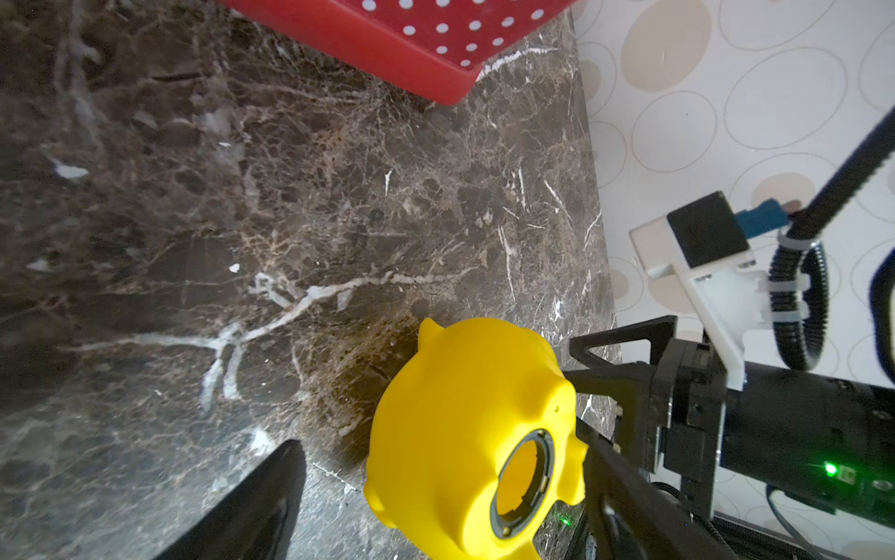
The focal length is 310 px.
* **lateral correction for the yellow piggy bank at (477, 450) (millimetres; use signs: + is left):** -13
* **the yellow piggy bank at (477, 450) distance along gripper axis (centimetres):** 1.6
